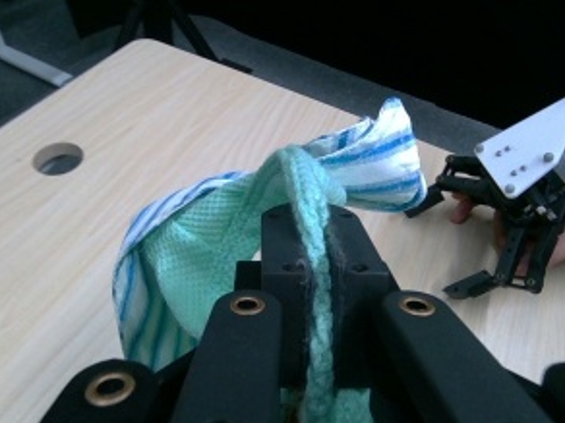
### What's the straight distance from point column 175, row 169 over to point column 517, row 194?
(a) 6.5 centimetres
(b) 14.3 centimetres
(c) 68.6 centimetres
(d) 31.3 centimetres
(d) 31.3 centimetres

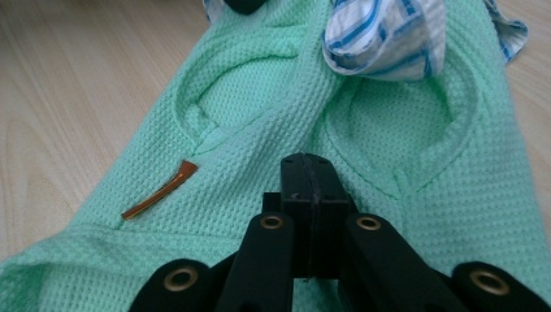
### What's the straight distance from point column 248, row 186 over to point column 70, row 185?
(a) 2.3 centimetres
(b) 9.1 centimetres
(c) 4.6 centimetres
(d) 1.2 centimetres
(b) 9.1 centimetres

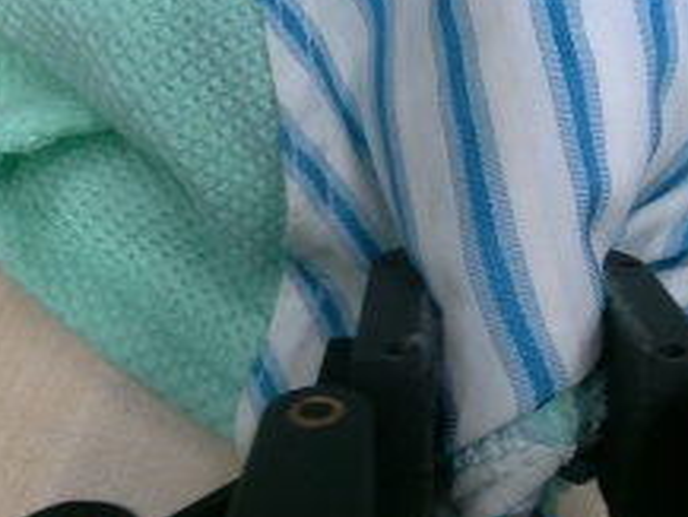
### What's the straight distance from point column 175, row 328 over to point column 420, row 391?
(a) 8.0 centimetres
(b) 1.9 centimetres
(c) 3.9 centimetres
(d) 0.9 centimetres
(c) 3.9 centimetres

